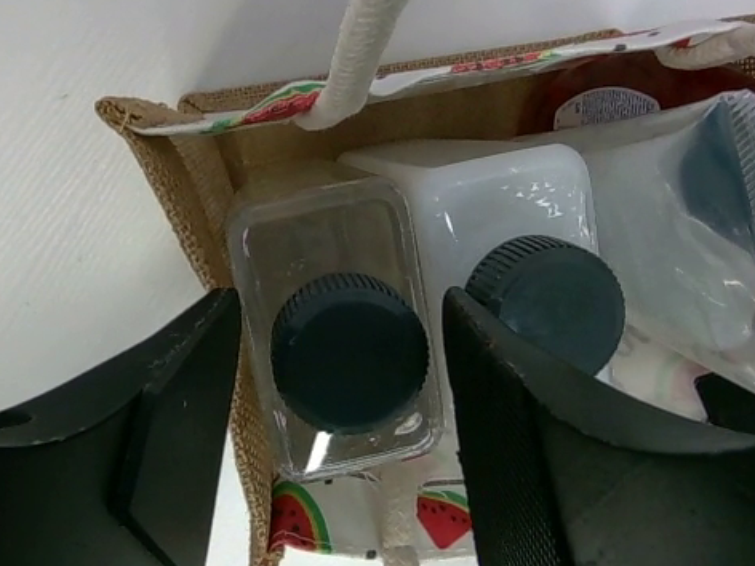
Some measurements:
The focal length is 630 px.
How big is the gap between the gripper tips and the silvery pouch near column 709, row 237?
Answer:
About 84 mm
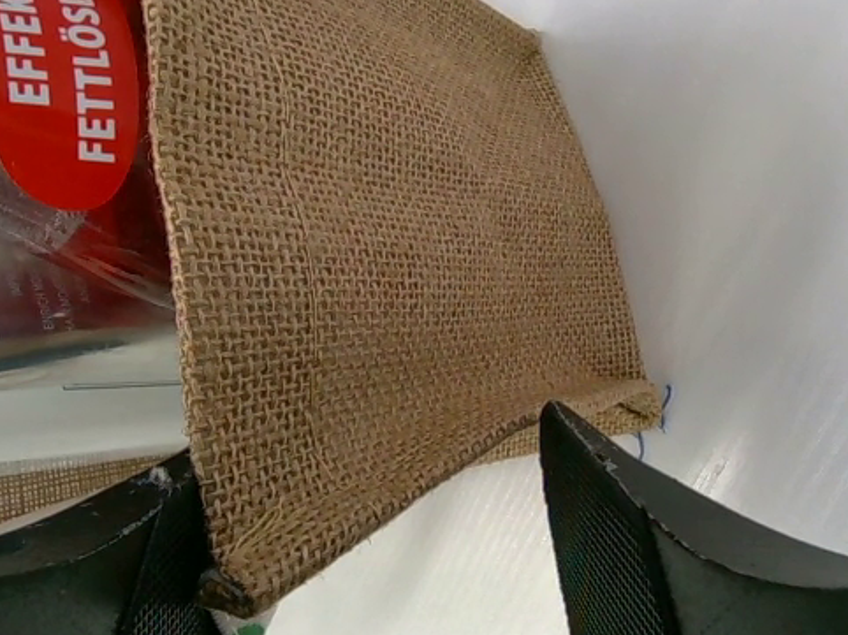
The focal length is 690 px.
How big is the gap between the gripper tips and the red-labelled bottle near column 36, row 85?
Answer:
About 90 mm
